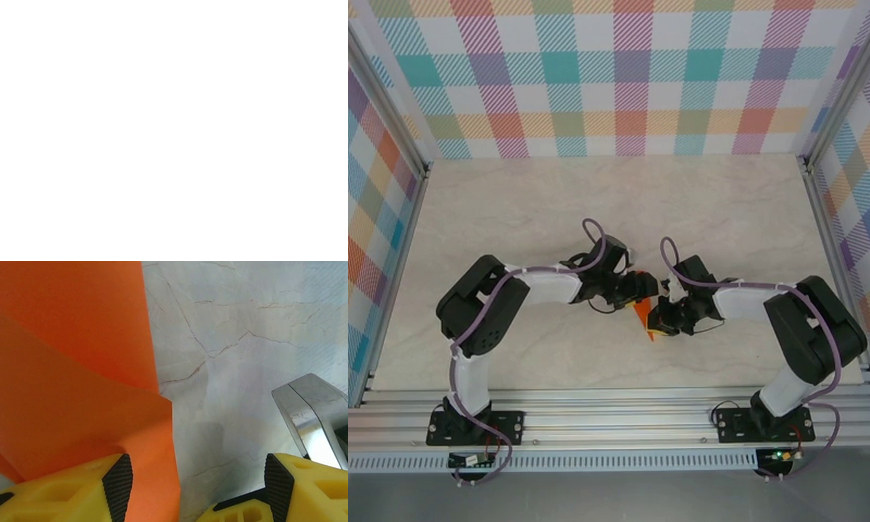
From where the picture was taken, the paper plane near [74, 347] is about 0.074 m away.
In the left-right direction, the paper plane near [74, 347] is displaced from the claw by 0.038 m to the left.
